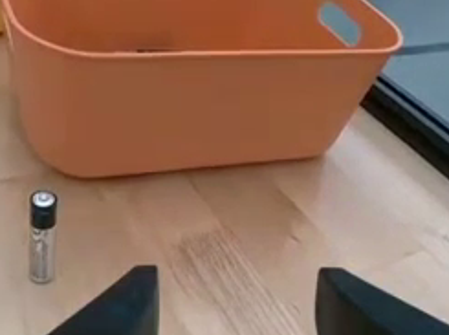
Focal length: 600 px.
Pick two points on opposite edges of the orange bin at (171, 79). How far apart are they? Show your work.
Actual size ≈ 17.9 cm
Edge pixels: (12, 55), (378, 73)
Size in pixels = √((378 - 12)² + (73 - 55)²) = 366 px
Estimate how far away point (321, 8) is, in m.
0.370
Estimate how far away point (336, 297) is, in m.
0.095
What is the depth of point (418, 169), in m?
0.365
